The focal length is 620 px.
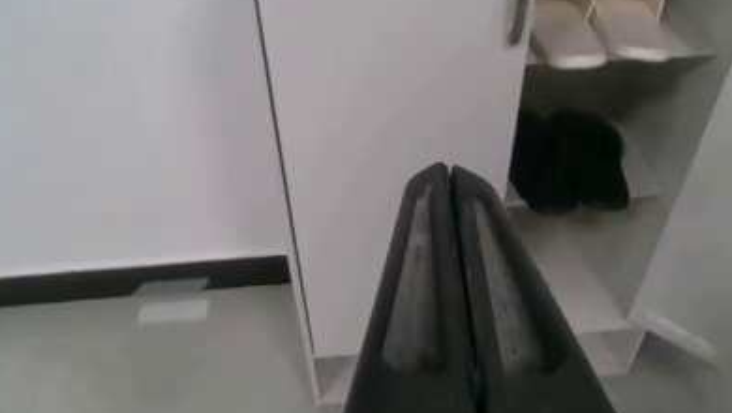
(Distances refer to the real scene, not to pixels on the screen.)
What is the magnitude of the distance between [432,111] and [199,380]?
0.661 meters

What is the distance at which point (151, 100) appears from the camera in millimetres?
897

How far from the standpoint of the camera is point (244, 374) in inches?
41.92

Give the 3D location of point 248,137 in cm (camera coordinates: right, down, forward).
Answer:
(-18.1, -10.6, 95.5)

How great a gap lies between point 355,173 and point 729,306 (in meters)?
0.578

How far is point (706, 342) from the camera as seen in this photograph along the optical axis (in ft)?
2.942

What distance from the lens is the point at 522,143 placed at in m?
0.884

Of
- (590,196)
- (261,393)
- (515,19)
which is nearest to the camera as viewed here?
(515,19)

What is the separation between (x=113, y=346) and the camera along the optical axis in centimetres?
110.1

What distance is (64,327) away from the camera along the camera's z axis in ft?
3.701

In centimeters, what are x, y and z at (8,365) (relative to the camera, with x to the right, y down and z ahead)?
(-61.9, 27.6, 107.9)

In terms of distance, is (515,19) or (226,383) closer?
(515,19)

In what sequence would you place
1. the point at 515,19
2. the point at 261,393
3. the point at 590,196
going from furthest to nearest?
1. the point at 261,393
2. the point at 590,196
3. the point at 515,19

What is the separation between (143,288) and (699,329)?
0.967m

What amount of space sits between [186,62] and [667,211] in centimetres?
70.5

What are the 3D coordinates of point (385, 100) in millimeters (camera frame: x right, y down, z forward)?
(22, -114, 656)

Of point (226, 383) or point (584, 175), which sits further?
point (226, 383)

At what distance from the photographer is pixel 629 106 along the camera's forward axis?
930mm

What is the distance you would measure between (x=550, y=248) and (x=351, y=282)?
0.390 metres

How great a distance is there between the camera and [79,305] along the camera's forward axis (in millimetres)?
1160

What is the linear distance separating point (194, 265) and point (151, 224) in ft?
0.382

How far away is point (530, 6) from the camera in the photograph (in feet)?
1.898
